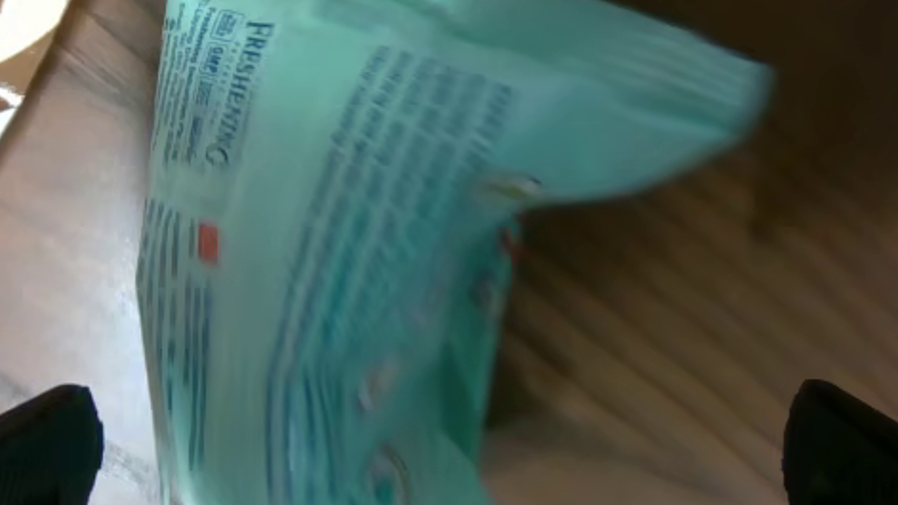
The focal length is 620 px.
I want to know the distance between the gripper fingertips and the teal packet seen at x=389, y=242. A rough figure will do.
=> That's about 3cm.
